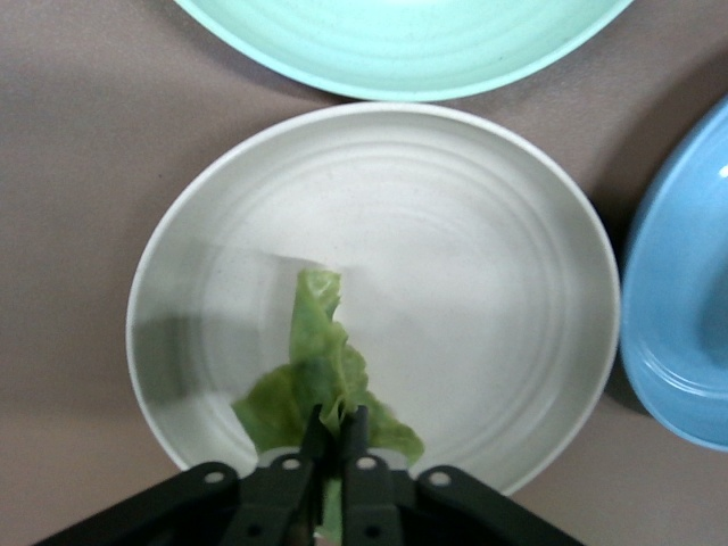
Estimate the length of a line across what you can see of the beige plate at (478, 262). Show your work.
Physical span ≈ 18.6 cm
Opposite edges: (135, 274), (617, 311)
Apparent span = √((617 - 135)² + (311 - 274)²) = 483 px
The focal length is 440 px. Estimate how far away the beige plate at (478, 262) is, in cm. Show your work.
Depth = focal length × physical span / apparent span = 440 × 18.6 / 483 = 16.9 cm
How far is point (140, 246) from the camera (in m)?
0.173
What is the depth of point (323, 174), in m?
0.162
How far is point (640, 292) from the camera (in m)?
0.200
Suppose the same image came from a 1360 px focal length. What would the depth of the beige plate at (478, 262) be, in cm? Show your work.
Depth = focal length × physical span / apparent span = 1360 × 18.6 / 483 = 52.4 cm
